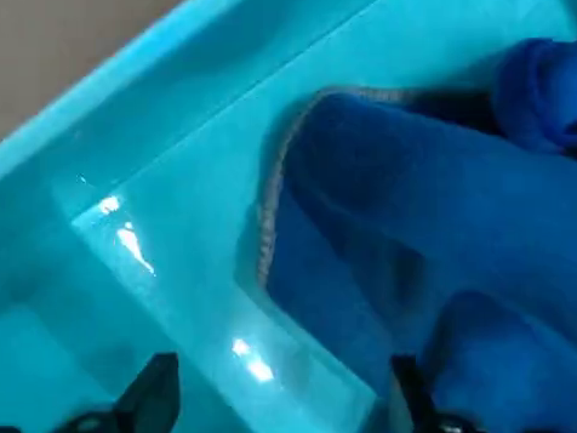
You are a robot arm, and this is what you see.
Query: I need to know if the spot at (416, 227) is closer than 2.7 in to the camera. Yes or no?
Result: No
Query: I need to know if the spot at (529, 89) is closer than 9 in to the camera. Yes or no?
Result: Yes
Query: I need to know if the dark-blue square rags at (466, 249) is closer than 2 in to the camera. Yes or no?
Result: No
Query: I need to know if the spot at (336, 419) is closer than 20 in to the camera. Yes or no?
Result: Yes
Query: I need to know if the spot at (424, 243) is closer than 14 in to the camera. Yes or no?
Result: Yes
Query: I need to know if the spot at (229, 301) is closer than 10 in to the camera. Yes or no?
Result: Yes
